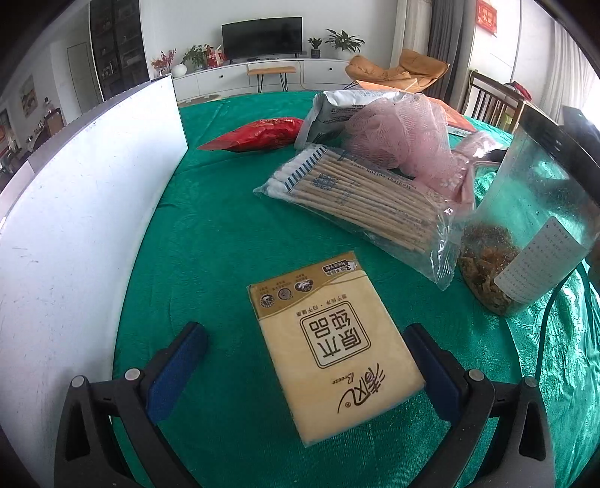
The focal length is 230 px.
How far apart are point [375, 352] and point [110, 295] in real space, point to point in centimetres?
14.4
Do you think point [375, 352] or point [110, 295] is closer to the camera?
point [375, 352]
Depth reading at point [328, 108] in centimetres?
14.8
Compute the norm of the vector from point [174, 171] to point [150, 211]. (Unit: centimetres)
6.4
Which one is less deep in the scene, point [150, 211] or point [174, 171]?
point [150, 211]
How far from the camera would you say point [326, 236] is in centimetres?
14.7
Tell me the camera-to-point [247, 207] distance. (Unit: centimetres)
16.3
